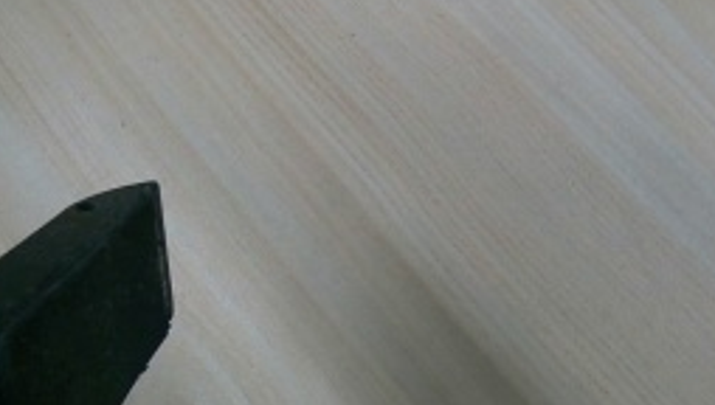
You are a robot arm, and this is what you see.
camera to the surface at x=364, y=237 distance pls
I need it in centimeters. 16.2 cm
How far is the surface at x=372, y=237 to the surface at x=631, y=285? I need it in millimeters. 67 mm
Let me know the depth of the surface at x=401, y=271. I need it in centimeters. 15.9 cm
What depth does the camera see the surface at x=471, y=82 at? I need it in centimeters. 16.7 cm
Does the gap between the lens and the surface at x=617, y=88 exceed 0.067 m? Yep
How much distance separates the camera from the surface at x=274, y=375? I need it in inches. 6.2 in
